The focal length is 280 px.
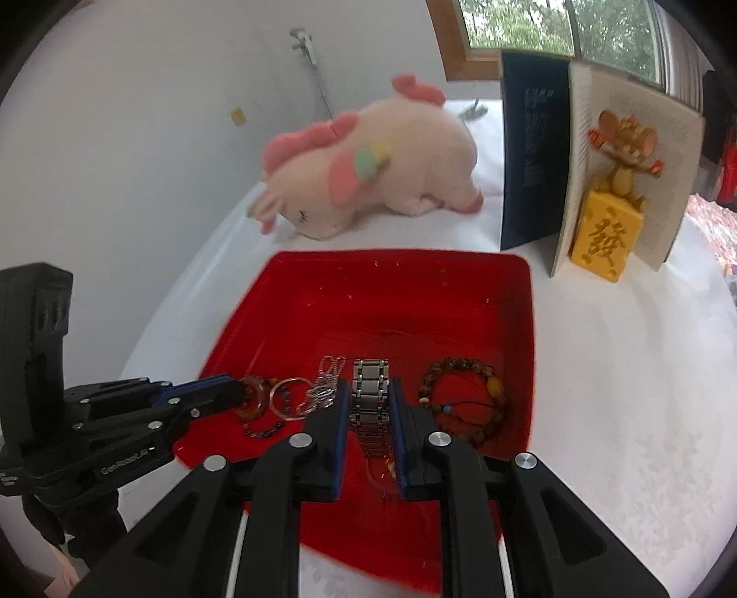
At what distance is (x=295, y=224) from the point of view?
36.5 cm

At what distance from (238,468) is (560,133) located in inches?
13.05

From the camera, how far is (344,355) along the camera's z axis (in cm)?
26.7

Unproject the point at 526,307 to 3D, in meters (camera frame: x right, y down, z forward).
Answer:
(0.112, -0.004, 0.176)

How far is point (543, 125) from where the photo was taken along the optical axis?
0.174 m

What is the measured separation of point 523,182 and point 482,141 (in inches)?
14.05

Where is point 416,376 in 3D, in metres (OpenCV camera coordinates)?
(0.041, 0.053, 0.233)

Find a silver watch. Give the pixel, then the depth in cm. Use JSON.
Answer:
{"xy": [370, 387], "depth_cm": 11.8}

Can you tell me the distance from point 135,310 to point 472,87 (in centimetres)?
199.5

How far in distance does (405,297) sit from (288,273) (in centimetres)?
13.1

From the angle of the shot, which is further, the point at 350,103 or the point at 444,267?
the point at 350,103

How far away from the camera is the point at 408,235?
1.137 feet

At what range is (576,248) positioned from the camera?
0.784 feet

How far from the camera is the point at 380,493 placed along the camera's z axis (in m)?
0.180

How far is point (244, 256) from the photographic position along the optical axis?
44.2 cm

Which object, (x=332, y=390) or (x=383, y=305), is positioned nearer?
(x=332, y=390)

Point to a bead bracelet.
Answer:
(465, 400)

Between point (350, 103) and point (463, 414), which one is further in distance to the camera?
point (350, 103)

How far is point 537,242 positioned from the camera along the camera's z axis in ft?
0.918
